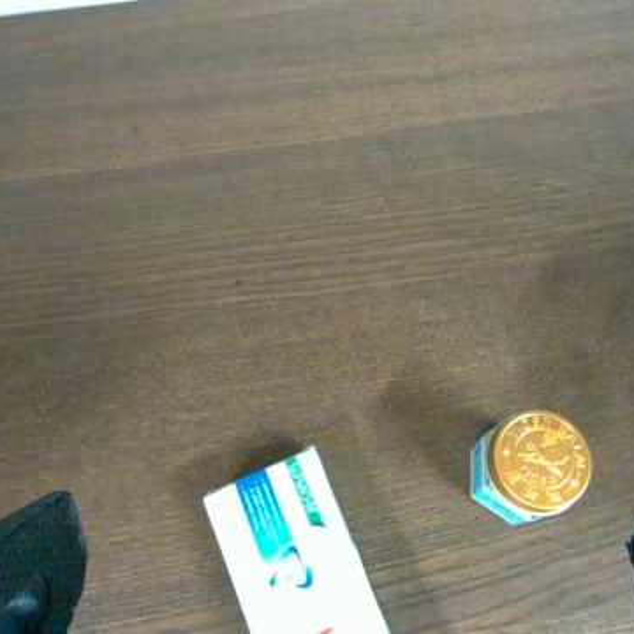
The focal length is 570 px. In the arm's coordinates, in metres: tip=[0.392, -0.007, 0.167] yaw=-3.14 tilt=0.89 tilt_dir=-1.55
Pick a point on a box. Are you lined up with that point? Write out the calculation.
Box: pixel (294, 564)
Spot straight below the gripper: (366, 561)
Offset right in the picture ≈ -0.029 m
Offset up in the picture ≈ -0.003 m
Picture right, in the arm's axes = (cos(yaw), sin(yaw)) = (cos(-3.14), sin(-3.14)) = (-1.000, -0.002)
Picture up, in the arm's axes = (-sin(yaw), cos(yaw)) = (0.002, -1.000)
Move = offset right * picture right + offset up * picture up = -0.029 * (-1.000, -0.002) + (-0.003) * (0.002, -1.000) = (0.029, 0.003) m
Target = tip + move = (0.392, -0.007) + (0.029, 0.003) = (0.421, -0.004) m
Distance to move = sqrt(0.029^2 + 0.003^2) = 0.029 m
Lined up (within 0.02 m)? 0.029 >= 0.02, so no
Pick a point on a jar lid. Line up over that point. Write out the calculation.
Jar lid: pixel (541, 467)
Spot straight below the gripper: (366, 561)
Offset right in the picture ≈ 0.068 m
Offset up in the picture ≈ 0.032 m
Picture right, in the arm's axes = (cos(yaw), sin(yaw)) = (cos(-3.14), sin(-3.14)) = (-1.000, -0.002)
Picture up, in the arm's axes = (-sin(yaw), cos(yaw)) = (0.002, -1.000)
Move = offset right * picture right + offset up * picture up = 0.068 * (-1.000, -0.002) + 0.032 * (0.002, -1.000) = (-0.068, -0.032) m
Target = tip + move = (0.392, -0.007) + (-0.068, -0.032) = (0.324, -0.039) m
Distance to move = sqrt((-0.068)^2 + (-0.032)^2) = 0.075 m
Lined up already (within 0.02 m)? 0.075 >= 0.02, so no
